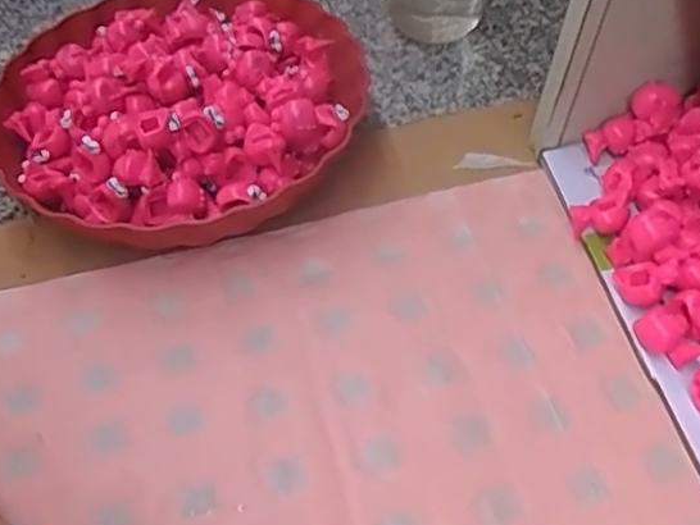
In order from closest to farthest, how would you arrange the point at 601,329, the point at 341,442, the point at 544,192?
the point at 341,442
the point at 601,329
the point at 544,192

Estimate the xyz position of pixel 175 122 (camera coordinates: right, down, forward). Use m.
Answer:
(-0.096, -0.077, 0.395)

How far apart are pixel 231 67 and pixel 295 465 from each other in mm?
251

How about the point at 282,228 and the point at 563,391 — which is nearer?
the point at 563,391

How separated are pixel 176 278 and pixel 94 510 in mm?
138

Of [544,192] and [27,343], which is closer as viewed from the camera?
[27,343]

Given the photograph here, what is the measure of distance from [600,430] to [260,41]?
30.7 centimetres

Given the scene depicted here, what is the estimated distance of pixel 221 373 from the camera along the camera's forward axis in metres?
0.388

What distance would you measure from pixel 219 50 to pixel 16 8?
0.200 metres

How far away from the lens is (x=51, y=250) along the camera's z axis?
16.79 inches

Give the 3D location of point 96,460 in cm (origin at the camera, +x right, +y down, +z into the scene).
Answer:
(-12.8, 10.0, 36.1)

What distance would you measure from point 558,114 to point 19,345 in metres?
0.341

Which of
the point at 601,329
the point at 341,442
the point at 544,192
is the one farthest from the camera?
the point at 544,192

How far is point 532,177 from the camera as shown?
0.471m

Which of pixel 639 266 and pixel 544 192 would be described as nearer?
pixel 639 266

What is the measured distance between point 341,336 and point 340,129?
12.1cm

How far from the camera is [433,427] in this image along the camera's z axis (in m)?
0.371

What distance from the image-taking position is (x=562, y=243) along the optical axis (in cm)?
43.9

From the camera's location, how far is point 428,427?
371 mm

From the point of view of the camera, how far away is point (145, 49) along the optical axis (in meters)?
0.440

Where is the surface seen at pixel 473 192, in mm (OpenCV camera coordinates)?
(78, -44, 465)

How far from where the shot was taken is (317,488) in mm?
351

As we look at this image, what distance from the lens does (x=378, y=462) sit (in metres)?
0.359
